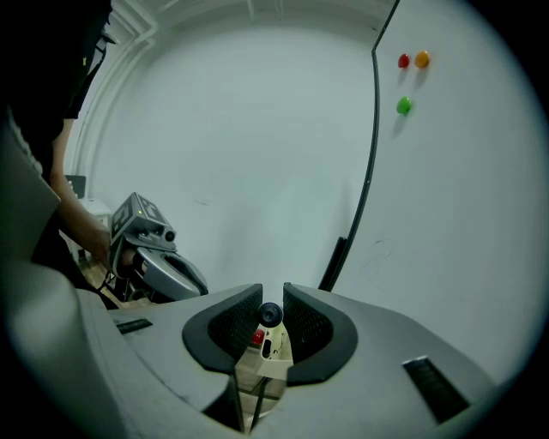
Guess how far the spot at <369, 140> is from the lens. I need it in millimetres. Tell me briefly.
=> The range from the camera to the spot at <369, 140> is 545 mm.
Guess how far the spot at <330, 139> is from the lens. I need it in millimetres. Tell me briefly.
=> The range from the camera to the spot at <330, 139> is 570 mm.
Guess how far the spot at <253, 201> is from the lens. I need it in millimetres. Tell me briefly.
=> The range from the camera to the spot at <253, 201> is 640 mm.
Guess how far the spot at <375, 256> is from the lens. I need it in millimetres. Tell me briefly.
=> The range from the camera to the spot at <375, 256> is 138 mm.
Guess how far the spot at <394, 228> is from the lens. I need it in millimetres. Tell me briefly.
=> The range from the camera to the spot at <394, 228> is 117 mm.
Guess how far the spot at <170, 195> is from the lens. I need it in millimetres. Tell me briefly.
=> The range from the camera to the spot at <170, 195> is 681 mm.
